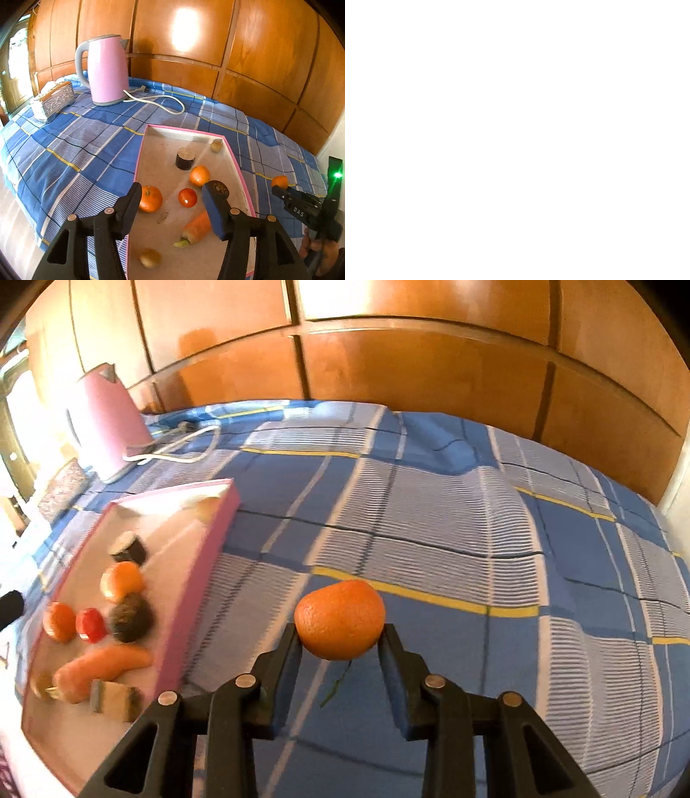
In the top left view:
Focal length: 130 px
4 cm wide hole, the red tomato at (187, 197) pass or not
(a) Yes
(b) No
(a) Yes
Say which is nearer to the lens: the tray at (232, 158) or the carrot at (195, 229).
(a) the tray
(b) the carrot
(b) the carrot
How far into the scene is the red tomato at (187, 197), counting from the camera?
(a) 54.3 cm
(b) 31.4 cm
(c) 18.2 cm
(c) 18.2 cm
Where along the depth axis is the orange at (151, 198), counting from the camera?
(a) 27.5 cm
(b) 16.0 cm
(b) 16.0 cm
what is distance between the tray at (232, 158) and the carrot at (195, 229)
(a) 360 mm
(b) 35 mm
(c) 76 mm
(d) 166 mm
(d) 166 mm
